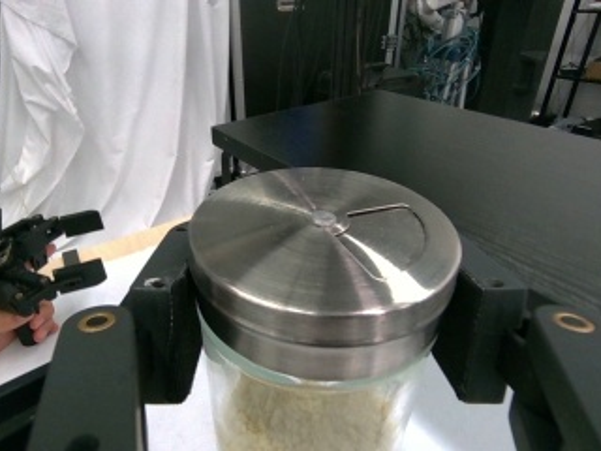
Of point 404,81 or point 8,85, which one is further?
point 404,81

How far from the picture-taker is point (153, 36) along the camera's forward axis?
155.0 cm

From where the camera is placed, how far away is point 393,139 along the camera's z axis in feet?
0.978

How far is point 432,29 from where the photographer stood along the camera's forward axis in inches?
93.82

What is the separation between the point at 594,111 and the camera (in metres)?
2.805

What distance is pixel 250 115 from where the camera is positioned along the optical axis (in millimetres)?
1990

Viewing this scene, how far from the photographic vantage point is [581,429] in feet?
0.166

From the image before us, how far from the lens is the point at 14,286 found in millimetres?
323

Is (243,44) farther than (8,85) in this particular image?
Yes

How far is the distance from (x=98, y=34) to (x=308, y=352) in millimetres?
1738

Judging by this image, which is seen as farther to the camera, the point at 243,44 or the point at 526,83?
the point at 526,83

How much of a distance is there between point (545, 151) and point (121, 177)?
5.516 feet

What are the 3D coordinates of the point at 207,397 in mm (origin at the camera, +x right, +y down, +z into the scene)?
(-83, 153, 357)

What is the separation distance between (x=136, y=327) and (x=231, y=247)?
2.2 centimetres

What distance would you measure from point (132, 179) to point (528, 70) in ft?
6.572

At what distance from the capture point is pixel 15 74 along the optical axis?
4.285 feet

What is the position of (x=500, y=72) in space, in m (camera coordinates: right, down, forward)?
(1.013, -0.780, 2.145)

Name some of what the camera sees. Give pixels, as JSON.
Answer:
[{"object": "steel-lidded glass jar", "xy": [323, 273]}]
